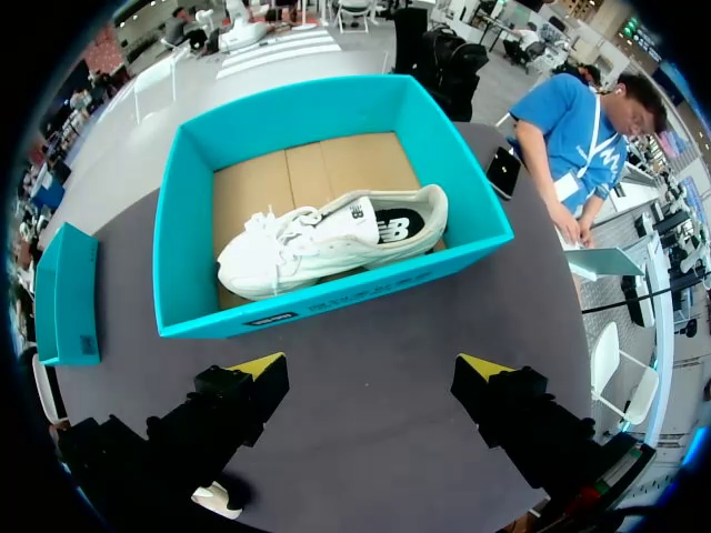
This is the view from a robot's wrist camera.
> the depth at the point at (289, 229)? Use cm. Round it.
24 centimeters
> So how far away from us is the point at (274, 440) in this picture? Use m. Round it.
0.25 meters
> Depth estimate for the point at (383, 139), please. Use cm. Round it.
39 centimeters
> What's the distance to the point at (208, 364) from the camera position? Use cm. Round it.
27 centimeters
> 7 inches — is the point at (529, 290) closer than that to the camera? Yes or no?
no
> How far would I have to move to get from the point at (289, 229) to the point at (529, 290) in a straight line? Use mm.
402 millimeters
